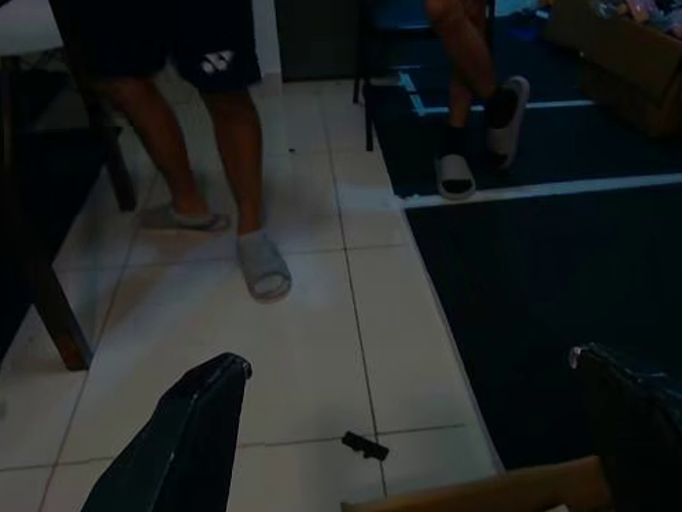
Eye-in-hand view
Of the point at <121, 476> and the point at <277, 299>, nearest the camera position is the point at <121, 476>.
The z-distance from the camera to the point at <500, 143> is 1.5 m.
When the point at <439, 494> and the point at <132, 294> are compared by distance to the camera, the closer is the point at <439, 494>.
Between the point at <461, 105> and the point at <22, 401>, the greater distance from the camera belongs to the point at <461, 105>.
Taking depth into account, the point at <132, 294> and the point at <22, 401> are 0.3 m apart.
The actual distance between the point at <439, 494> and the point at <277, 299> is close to 0.6 m.
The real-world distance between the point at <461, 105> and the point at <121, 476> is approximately 1.5 m.
